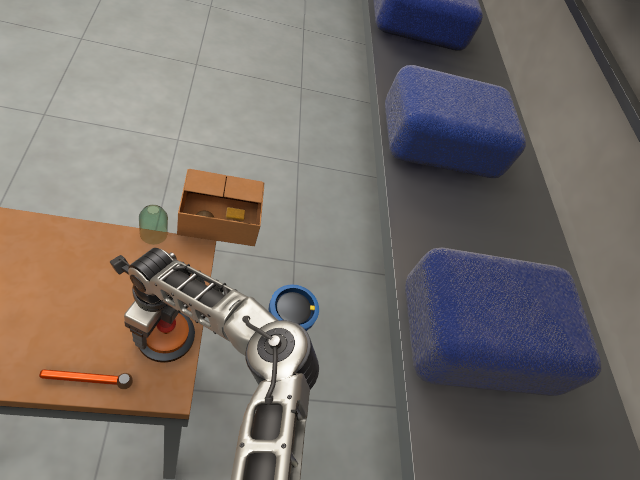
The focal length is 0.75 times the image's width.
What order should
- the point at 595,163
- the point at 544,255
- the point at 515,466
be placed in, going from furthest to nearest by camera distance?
the point at 595,163
the point at 544,255
the point at 515,466

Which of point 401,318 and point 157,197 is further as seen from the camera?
point 157,197

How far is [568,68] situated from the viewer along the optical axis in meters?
2.29

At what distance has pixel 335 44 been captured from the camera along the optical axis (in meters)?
3.17

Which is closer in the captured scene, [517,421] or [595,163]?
[517,421]

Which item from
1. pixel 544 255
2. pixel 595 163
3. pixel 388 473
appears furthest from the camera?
pixel 595 163

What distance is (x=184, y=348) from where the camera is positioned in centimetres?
96.0

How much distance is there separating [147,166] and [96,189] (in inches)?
9.84

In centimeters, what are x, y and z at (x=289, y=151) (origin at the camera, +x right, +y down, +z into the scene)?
(-15.8, -45.8, 251.8)

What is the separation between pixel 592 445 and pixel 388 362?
760mm

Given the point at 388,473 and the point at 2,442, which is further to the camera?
the point at 388,473

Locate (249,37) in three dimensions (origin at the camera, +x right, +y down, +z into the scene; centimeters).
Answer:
(-43.1, -123.9, 297.5)

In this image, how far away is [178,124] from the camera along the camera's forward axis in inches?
95.34

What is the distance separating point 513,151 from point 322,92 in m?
1.33

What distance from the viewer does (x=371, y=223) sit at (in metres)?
2.39

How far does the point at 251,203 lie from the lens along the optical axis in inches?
47.94

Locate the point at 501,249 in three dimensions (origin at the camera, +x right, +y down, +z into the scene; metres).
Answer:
(0.688, 0.036, 1.842)

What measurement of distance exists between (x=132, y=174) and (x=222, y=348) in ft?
3.00

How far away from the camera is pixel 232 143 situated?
8.022 ft

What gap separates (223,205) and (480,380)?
2.808ft

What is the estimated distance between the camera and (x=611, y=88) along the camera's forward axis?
6.348 ft

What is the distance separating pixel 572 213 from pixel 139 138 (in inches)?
78.63

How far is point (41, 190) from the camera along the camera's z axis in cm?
201.6
